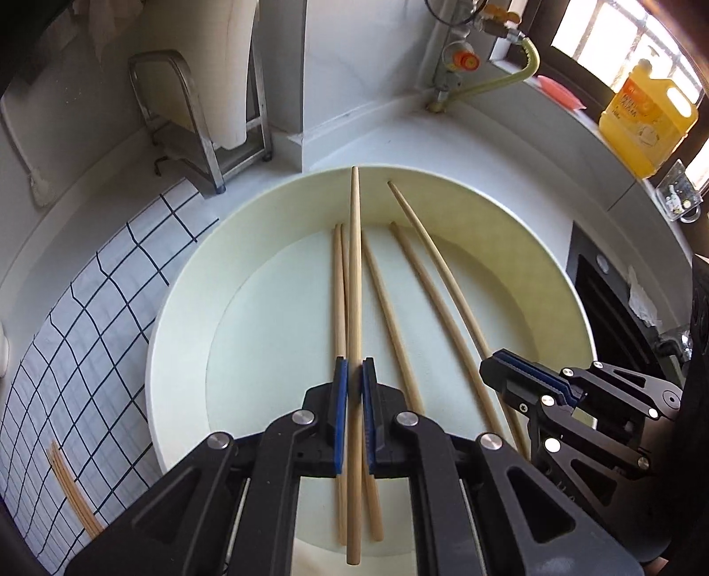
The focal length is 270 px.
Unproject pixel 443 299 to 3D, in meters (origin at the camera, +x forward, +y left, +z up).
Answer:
(0.205, -0.070, -0.002)

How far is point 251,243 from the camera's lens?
175 millimetres

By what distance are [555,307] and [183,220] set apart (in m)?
0.340

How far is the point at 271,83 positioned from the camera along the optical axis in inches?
7.86

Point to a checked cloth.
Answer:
(89, 319)

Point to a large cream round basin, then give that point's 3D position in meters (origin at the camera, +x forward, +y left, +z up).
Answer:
[186,284], at (0.133, 0.094, 0.008)

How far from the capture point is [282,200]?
0.552 ft

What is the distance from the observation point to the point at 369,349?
0.596 ft

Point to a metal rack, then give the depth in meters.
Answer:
[200, 133], 0.181 meters

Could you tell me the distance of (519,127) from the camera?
0.324m

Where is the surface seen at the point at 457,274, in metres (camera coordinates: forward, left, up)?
(0.216, -0.087, 0.020)

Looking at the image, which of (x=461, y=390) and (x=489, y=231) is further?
(x=489, y=231)

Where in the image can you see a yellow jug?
[647,120]

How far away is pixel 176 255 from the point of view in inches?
8.55

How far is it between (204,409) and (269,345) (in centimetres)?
6.4

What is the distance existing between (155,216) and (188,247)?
0.048m

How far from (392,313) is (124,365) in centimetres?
23.6

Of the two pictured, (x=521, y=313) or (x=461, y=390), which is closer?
(x=461, y=390)

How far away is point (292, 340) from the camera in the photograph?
0.178 metres

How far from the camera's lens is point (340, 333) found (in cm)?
18.1

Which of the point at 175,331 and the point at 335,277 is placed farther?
the point at 335,277
